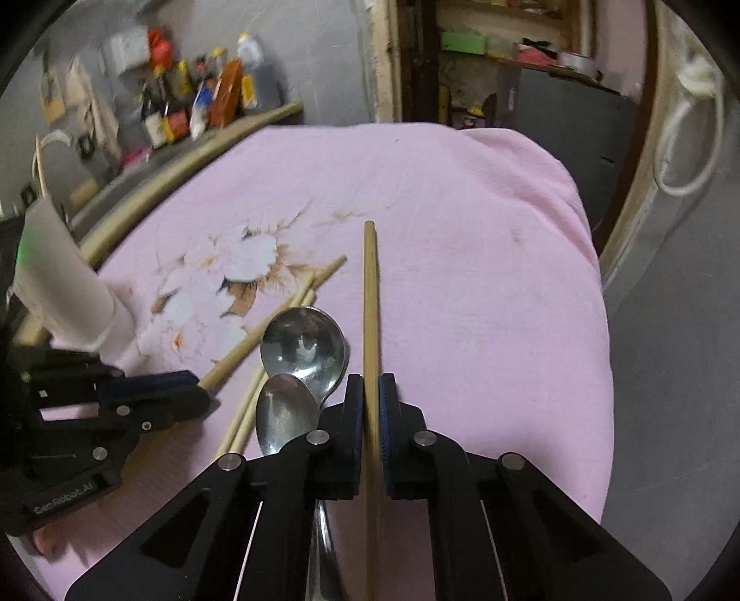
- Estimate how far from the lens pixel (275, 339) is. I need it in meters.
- 0.13 meters
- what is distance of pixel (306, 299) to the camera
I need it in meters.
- 0.17 meters
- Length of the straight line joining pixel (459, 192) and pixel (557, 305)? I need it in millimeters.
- 131 millimeters
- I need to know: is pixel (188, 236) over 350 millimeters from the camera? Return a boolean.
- false
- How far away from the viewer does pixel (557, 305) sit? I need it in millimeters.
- 144 millimeters
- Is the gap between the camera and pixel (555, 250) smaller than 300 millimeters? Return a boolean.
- true
